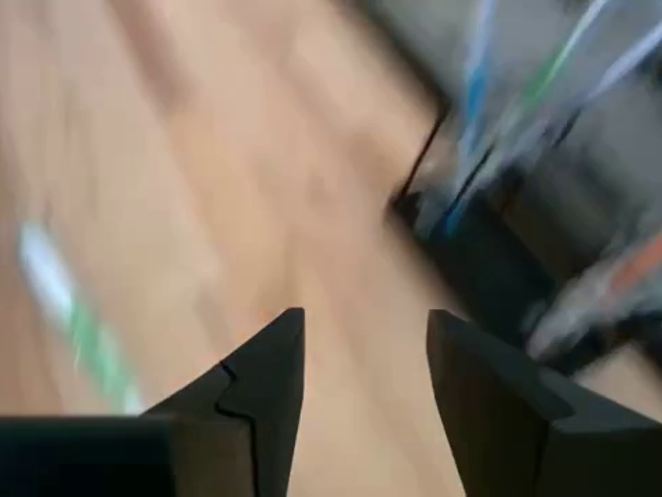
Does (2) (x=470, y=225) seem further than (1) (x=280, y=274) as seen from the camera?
Yes

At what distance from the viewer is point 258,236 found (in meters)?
0.284

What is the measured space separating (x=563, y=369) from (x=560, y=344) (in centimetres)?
1.5

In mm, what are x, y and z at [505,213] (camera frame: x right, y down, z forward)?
(112, -23, 290)

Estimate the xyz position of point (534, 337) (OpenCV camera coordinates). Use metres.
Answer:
(0.121, 0.053, 0.269)

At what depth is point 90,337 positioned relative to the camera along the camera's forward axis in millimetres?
227

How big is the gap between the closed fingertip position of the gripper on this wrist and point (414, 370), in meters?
0.162

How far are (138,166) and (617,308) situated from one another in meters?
0.298

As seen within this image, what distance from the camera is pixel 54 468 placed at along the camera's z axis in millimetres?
35

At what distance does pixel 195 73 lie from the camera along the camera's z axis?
35.7 centimetres

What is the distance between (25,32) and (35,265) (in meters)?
0.215

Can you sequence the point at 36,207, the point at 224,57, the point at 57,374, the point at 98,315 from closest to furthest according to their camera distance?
1. the point at 57,374
2. the point at 98,315
3. the point at 36,207
4. the point at 224,57

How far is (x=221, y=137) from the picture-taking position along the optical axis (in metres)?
0.325

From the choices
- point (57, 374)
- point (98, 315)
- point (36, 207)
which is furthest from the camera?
point (36, 207)

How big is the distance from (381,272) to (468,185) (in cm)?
8.0

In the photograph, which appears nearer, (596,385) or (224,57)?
(596,385)

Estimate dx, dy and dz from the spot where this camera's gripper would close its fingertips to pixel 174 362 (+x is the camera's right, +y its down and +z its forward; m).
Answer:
(-0.090, 0.040, 0.121)

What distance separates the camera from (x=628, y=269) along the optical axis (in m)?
0.233

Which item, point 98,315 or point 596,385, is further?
point 596,385

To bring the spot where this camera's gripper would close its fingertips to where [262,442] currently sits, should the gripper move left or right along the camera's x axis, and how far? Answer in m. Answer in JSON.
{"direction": "left", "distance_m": 0.019}

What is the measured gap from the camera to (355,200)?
320 millimetres

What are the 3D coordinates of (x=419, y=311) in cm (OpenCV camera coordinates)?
(5.5, 3.9, 28.1)

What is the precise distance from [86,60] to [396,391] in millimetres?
328

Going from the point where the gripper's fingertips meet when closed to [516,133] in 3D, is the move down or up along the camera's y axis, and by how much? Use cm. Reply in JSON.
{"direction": "up", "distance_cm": 8.6}

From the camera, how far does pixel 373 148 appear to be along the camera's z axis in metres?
0.355

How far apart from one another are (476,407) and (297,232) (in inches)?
8.82

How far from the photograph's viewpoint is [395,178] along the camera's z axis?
0.342 m
